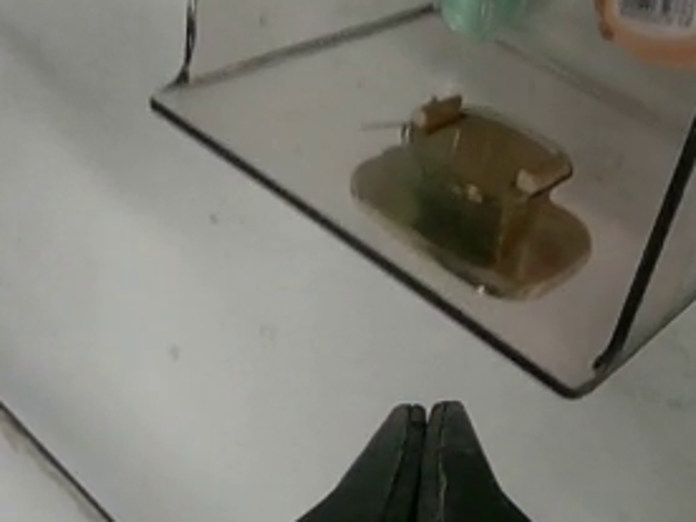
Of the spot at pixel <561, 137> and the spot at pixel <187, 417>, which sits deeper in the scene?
It would be the spot at pixel <187, 417>.
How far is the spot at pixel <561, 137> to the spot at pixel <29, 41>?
Estimated: 0.191 m.
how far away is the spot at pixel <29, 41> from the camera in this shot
It's 0.314 m away.
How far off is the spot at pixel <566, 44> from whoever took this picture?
Maybe 0.180 m.
